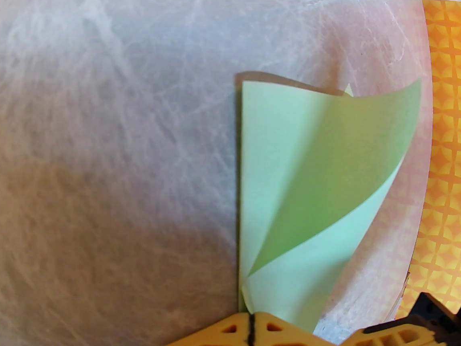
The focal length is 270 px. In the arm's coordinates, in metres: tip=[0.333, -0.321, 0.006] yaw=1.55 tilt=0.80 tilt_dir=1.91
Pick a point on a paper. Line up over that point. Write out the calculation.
Paper: at (322, 158)
Where the gripper would land: (227, 308)
Error right in the picture: about 0.034 m
Error up in the picture: about 0.054 m
Picture right, in the arm's axes = (cos(yaw), sin(yaw)) = (cos(1.55), sin(1.55)) = (0.021, 1.000)
Picture up, in the arm's axes = (-sin(yaw), cos(yaw)) = (-1.000, 0.021)
Move = error right * picture right + error up * picture up = 0.034 * (0.021, 1.000) + 0.054 * (-1.000, 0.021) = (-0.053, 0.035) m
Goal = tip + move = (0.333, -0.321) + (-0.053, 0.035) = (0.280, -0.286) m
Length of the move = sqrt((-0.053)^2 + 0.035^2) = 0.064 m
Lined up to begin with (within 0.02 m)? 0.064 >= 0.02, so no
